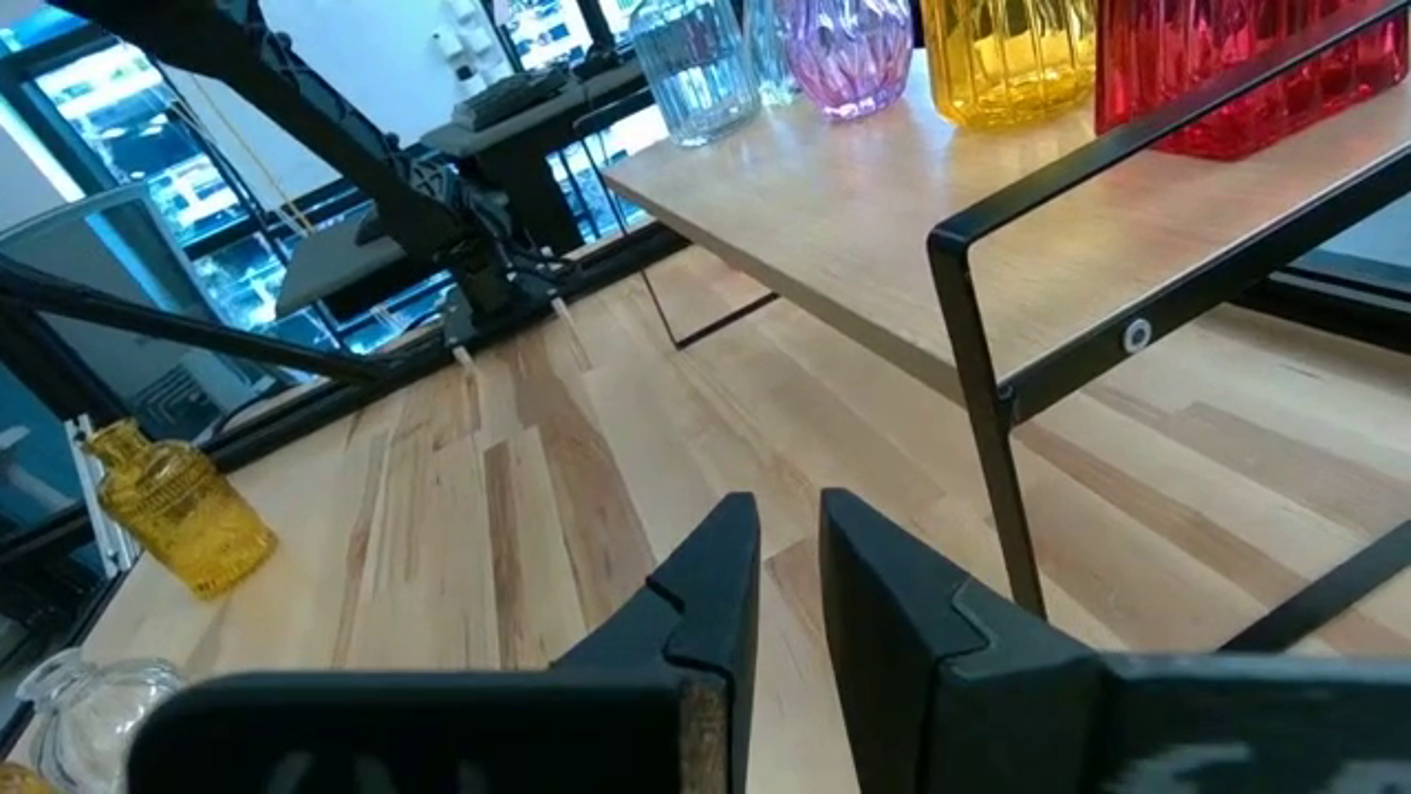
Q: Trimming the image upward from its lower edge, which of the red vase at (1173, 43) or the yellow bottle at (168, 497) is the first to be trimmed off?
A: the yellow bottle
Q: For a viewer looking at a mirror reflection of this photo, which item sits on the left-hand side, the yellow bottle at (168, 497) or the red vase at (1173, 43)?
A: the red vase
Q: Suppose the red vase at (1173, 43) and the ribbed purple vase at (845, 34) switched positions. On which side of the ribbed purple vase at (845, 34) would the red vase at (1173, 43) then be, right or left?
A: left
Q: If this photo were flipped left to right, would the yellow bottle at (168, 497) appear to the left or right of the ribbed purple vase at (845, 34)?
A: right
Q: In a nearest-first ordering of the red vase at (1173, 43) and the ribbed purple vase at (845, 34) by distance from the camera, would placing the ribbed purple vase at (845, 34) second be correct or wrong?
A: correct
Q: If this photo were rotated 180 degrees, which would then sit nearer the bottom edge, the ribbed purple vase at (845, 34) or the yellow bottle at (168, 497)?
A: the ribbed purple vase
